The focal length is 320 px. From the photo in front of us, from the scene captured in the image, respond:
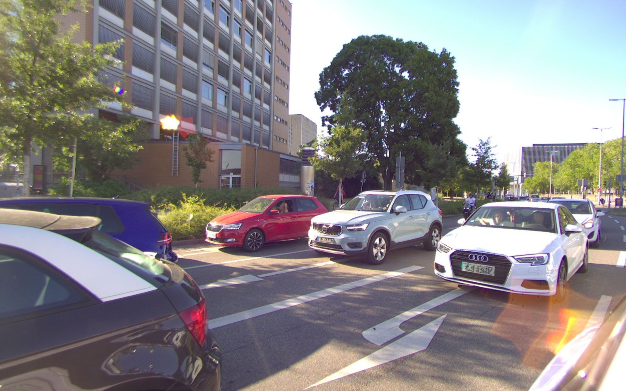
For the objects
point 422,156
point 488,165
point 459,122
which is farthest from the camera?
point 422,156

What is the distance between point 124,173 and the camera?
2979 cm

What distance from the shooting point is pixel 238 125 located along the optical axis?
48885 mm

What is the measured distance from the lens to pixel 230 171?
2790 cm

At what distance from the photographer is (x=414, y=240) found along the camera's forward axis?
26.6 feet

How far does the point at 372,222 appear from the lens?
23.0ft

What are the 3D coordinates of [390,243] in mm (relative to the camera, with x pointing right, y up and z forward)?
(1817, -1114, 7231)

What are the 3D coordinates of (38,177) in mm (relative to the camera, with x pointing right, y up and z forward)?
(-20298, 1017, 24291)

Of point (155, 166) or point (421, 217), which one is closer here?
point (421, 217)

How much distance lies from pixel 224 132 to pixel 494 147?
33206 mm

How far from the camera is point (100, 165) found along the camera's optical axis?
84.8ft

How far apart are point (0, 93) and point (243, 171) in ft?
66.6

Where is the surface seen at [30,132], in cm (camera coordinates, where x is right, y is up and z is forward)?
(-630, 129, 733)

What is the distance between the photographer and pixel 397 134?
108 feet

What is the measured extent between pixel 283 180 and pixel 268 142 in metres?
25.8

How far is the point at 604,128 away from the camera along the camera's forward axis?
52.5m

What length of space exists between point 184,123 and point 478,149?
32.2 meters

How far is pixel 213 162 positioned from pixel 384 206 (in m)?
22.4

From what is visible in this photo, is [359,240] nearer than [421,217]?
Yes

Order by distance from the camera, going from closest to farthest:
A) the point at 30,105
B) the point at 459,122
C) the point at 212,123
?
the point at 30,105 → the point at 459,122 → the point at 212,123

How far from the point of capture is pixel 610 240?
1089 cm

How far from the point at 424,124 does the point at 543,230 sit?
3165 cm

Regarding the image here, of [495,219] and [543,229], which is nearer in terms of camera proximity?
[543,229]
